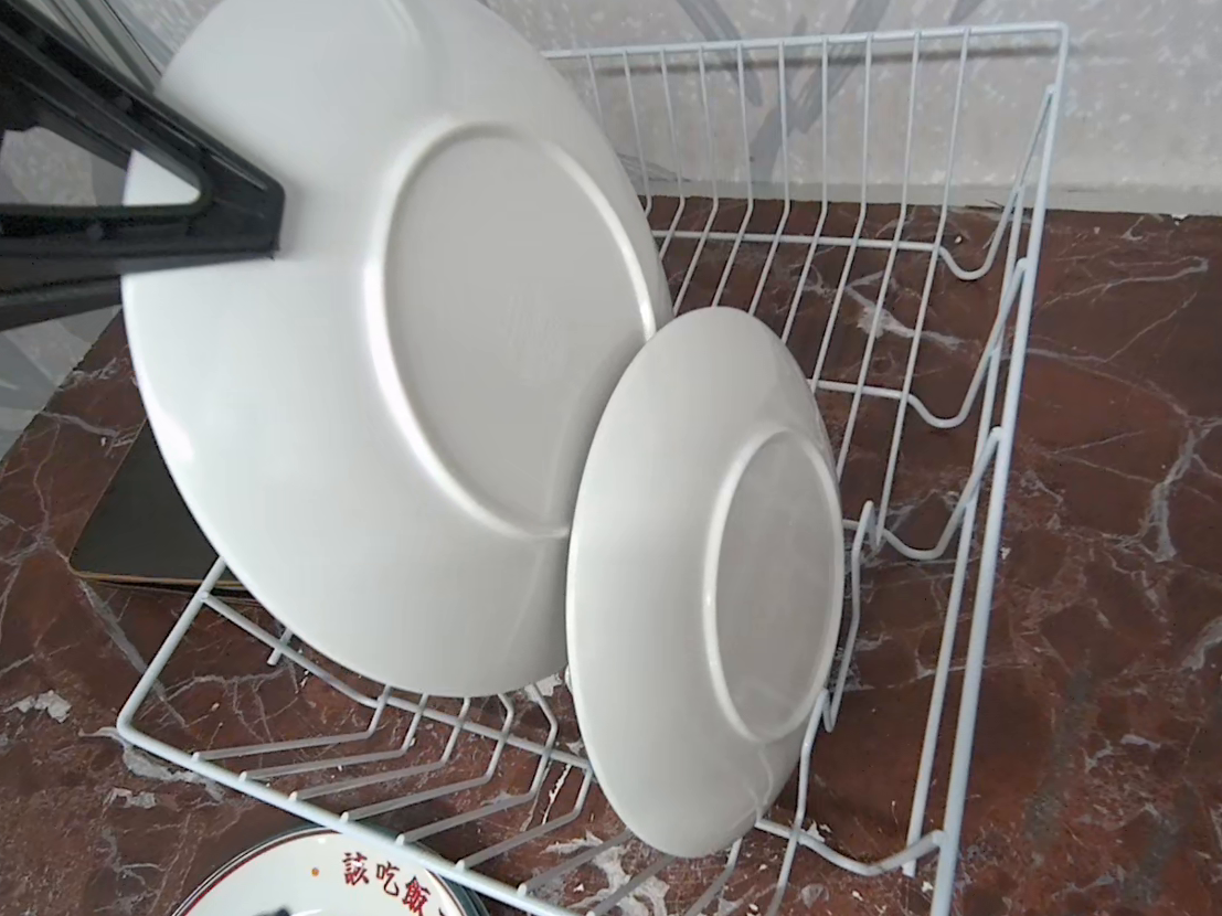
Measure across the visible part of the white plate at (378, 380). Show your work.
Physical size ~ 16.7 cm
Edges: (286, 623), (474, 1)
Apparent size = sqrt((474 - 286)**2 + (623 - 1)**2) = 650 px
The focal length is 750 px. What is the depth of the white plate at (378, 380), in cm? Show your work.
Depth = focal length * physical size / apparent size = 750 * 16.7 / 650 = 19.3 cm
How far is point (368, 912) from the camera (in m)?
0.358
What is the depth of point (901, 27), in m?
0.470
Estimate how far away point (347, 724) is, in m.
0.427
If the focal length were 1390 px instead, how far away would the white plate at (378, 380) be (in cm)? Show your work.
Depth = focal length * physical size / apparent size = 1390 * 16.7 / 650 = 35.7 cm
